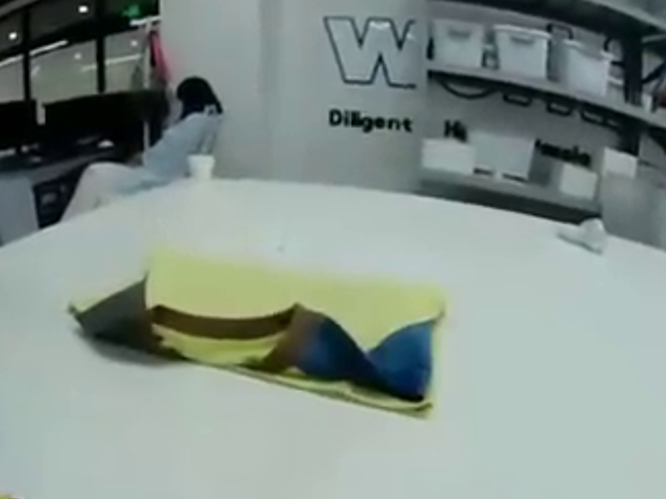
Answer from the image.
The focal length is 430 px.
Need depth of the spot at 255,465 from the camera. Answer in cm. Around 23.8 centimetres
For the spot at 605,294 and the spot at 206,290, which is farther from the camera? The spot at 605,294
From the camera, how far is the spot at 38,179 in cm? Around 184.9 centimetres
Please tell me the depth of the spot at 537,93 as seen from the camera. Answer in cm. Around 227.6 centimetres
Tell me the distance from the viewpoint to the spot at 354,56. Answer in cm. Around 259.6 centimetres
